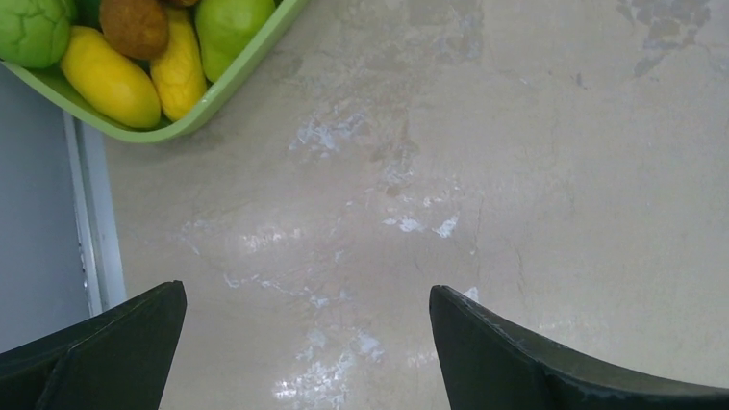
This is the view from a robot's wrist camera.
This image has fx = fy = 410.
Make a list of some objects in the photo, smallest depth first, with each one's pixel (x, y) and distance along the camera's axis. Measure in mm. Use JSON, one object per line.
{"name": "yellow mango", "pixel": [113, 84], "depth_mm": 343}
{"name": "yellow mango", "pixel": [178, 78], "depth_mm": 363}

